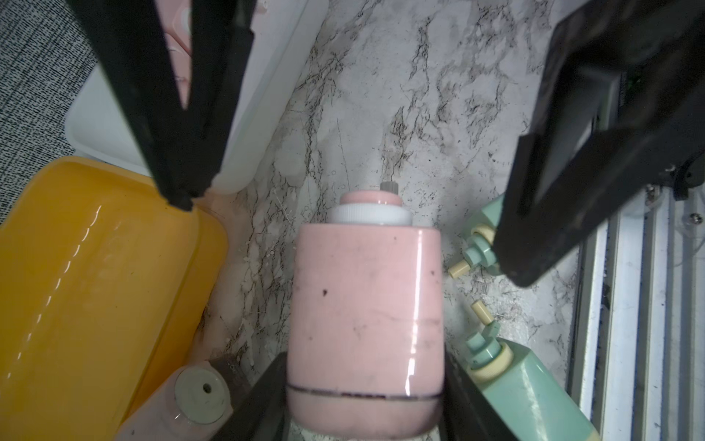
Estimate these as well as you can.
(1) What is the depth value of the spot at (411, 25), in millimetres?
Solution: About 334 millimetres.
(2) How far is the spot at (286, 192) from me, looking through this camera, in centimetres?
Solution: About 30.5 centimetres.
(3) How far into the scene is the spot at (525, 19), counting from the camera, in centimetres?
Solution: About 31.1 centimetres.
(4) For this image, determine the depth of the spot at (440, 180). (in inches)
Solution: About 11.0 inches.
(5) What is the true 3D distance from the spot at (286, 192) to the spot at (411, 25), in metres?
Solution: About 0.271 metres.
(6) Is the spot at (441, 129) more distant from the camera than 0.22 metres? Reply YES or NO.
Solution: YES.
